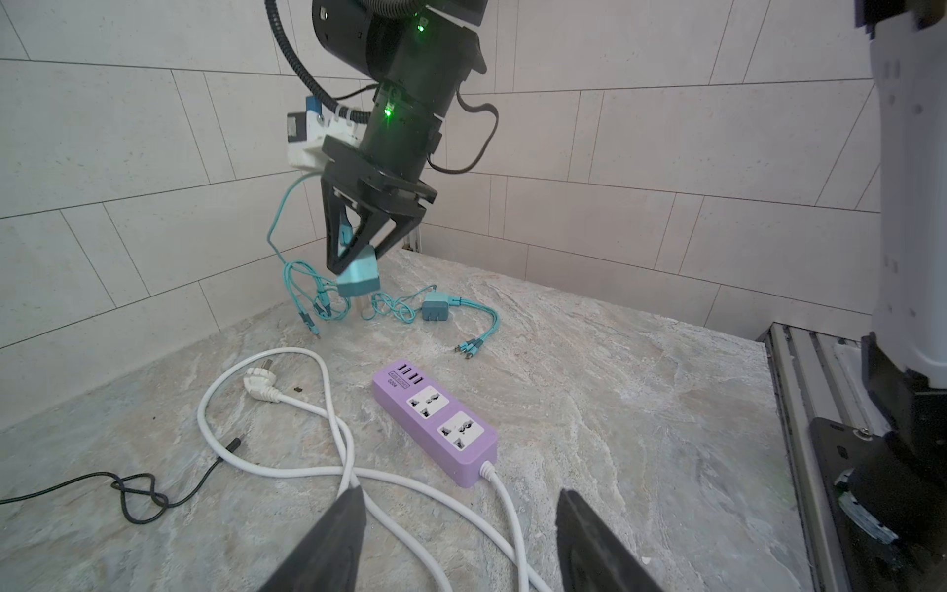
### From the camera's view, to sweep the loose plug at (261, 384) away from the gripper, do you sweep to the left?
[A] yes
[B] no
[A]

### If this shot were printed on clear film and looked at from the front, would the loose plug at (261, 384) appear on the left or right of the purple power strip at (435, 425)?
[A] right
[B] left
[B]

